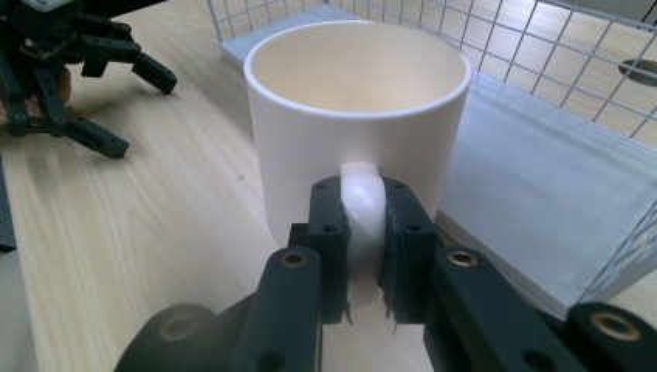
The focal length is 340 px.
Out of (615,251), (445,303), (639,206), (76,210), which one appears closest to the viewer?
(445,303)

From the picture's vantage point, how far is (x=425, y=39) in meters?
0.164

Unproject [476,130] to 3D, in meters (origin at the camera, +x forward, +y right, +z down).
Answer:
(0.258, 0.114, -0.042)

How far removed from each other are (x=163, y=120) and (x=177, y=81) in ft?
0.158

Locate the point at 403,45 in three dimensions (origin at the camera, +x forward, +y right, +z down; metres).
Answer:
(0.174, 0.039, -0.072)

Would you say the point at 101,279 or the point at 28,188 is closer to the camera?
the point at 101,279

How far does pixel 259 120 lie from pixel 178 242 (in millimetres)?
140

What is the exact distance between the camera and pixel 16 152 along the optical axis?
0.967 ft

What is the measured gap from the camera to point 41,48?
255 mm

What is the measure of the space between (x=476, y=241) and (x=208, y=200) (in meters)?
0.184

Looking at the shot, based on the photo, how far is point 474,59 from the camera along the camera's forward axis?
35.6cm

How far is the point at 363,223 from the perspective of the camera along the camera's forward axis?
0.282ft

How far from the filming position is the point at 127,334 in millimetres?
186

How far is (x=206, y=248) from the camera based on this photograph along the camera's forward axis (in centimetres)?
22.1

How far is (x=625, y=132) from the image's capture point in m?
0.271

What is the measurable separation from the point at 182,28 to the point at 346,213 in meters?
0.463

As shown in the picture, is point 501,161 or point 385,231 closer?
point 385,231
